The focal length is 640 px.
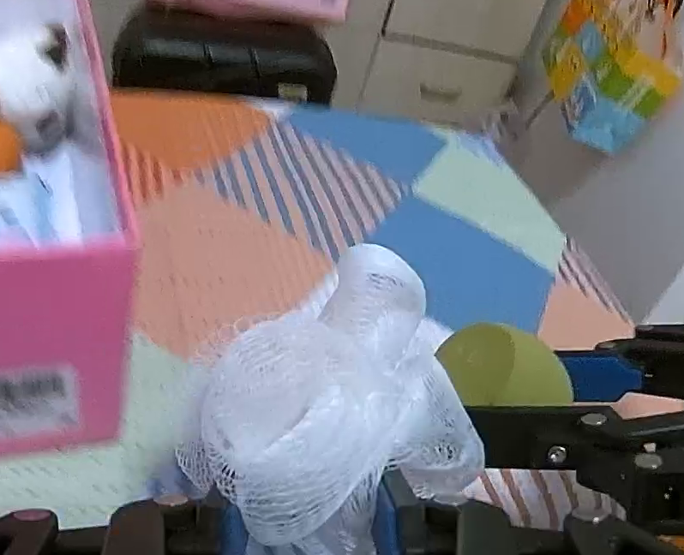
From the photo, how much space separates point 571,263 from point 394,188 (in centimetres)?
14.6

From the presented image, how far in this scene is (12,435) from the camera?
0.218 metres

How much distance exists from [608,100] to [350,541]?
0.979 meters

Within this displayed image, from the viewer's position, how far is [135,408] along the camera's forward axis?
0.265 metres

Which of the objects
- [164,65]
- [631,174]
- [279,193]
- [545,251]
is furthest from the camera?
[631,174]

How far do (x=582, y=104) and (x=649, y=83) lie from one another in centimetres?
12.2

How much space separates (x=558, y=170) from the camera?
1.212 m

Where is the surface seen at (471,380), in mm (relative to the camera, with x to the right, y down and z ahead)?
(43, 33, 206)

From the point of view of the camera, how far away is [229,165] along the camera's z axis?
428 millimetres

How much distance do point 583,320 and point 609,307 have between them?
41 millimetres

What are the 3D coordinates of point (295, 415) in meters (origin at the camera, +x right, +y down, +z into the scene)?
(-0.009, 0.025, 0.116)

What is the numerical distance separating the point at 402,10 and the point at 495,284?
934mm

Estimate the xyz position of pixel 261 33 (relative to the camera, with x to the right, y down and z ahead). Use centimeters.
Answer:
(-12.5, -39.3, 97.4)

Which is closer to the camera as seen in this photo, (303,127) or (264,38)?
(303,127)

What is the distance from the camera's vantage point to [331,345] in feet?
0.426

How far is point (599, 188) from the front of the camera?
1093 mm

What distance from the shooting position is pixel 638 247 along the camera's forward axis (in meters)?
0.994

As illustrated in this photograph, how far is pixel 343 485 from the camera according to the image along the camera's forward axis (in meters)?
0.114

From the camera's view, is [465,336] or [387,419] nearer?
[387,419]

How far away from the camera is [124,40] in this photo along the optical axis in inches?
35.72

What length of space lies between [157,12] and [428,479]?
1.008 m

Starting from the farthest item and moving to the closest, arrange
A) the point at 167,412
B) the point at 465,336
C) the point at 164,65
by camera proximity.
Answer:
the point at 164,65 > the point at 167,412 > the point at 465,336

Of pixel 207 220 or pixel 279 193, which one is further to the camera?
pixel 279 193
